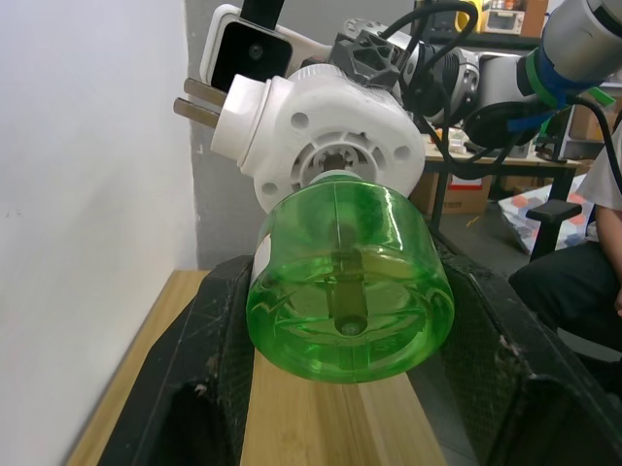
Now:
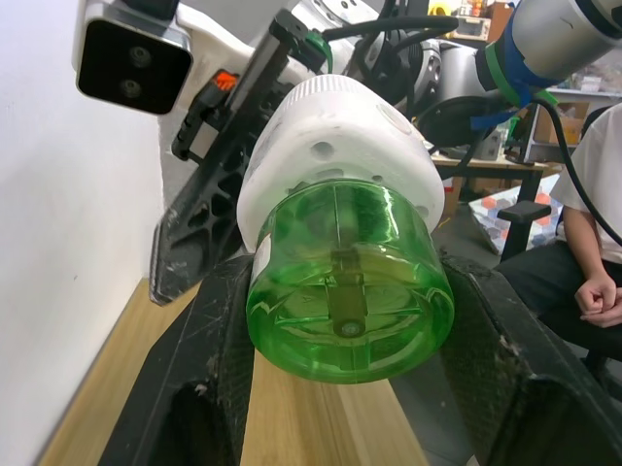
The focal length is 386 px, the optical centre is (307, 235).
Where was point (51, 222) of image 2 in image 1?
[96, 215]
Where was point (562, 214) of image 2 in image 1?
[593, 213]
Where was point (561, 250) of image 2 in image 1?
[593, 251]
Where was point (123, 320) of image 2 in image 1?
[157, 307]
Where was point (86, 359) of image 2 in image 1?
[125, 341]
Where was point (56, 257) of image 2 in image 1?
[100, 246]
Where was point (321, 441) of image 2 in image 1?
[338, 422]
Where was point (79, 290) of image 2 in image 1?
[118, 277]
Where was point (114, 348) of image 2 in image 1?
[149, 332]
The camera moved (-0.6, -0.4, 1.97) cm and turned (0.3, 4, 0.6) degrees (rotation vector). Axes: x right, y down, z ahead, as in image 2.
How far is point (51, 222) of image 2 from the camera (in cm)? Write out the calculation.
In image 1: (96, 215)
Lens distortion: small
With the camera's turn undone = (96, 215) rotated by (-0.3, -4, -0.6) degrees = (59, 219)
Disparity in x = 59 − 51 = 8 px, too small to triangulate
Estimated depth ≈ 30.7 cm
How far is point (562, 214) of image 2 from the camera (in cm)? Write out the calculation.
In image 1: (593, 213)
Lens distortion: too large to triangulate
Estimated depth ≈ 95.0 cm
